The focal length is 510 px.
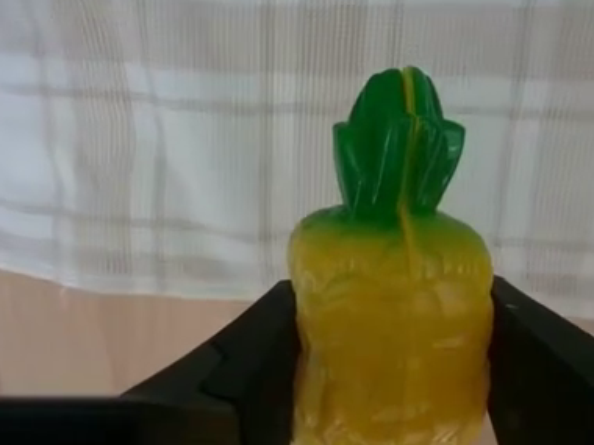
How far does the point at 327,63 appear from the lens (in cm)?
14.6

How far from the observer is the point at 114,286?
0.568 ft

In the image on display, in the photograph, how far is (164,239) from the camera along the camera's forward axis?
0.537ft

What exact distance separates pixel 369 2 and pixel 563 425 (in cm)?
11.9

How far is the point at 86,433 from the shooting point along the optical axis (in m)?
0.036

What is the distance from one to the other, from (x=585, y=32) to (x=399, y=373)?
112mm

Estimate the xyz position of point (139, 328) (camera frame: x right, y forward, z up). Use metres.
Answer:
(-0.054, 0.180, -0.037)

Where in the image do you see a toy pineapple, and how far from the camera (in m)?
(391,327), 0.082 m

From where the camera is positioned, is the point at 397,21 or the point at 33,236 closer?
the point at 397,21

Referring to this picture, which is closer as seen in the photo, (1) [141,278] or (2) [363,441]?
(2) [363,441]

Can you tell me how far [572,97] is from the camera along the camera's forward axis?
0.451 feet

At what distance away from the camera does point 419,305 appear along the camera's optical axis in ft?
0.269

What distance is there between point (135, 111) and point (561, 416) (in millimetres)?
138

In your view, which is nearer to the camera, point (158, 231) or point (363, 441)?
point (363, 441)

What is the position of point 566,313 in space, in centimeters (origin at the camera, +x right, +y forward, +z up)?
(8.6, 15.4, -2.9)

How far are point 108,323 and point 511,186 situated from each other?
0.142 meters

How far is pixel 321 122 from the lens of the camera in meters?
0.149

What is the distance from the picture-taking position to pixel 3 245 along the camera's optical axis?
17.8 cm
